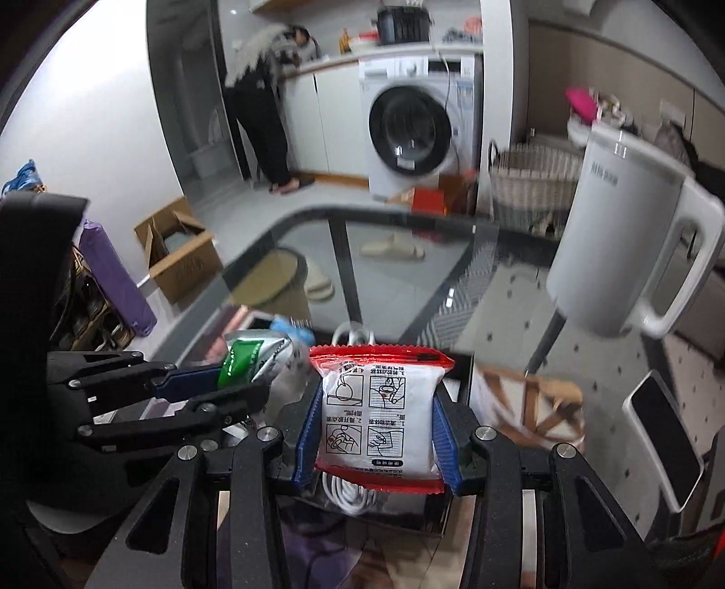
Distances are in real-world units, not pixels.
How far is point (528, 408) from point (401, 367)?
0.17 metres

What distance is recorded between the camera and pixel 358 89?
1.12 m

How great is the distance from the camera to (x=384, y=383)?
0.345 feet

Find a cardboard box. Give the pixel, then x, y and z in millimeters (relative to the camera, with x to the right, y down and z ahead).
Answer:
(177, 258), at (-803, -223, 902)

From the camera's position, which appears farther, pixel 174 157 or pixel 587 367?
pixel 174 157

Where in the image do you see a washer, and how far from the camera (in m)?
(413, 127), 1.097 m

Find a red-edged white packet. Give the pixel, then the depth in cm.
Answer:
[379, 408], 10.3 cm

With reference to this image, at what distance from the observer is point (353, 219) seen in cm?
51.6

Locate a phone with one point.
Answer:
(662, 435)

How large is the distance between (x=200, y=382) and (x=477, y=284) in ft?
1.17

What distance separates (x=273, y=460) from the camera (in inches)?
2.80

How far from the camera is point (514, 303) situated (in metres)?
0.35

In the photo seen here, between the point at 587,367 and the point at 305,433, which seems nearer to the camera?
the point at 305,433

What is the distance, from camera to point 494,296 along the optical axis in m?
0.36

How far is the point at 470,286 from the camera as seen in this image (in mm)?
381

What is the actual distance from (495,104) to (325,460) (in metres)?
1.27

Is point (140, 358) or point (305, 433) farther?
point (140, 358)

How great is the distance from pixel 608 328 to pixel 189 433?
0.38m

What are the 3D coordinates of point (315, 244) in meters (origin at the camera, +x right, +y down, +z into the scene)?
(-0.109, -0.126, 0.487)

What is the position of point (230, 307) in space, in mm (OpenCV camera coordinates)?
(-192, -8, 334)

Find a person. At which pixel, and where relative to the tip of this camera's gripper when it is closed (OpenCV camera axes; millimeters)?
(268,104), offset (-698, -1389, 1191)

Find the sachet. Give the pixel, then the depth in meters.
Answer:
(247, 358), 0.150 meters

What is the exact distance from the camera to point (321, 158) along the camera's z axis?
1.65 m
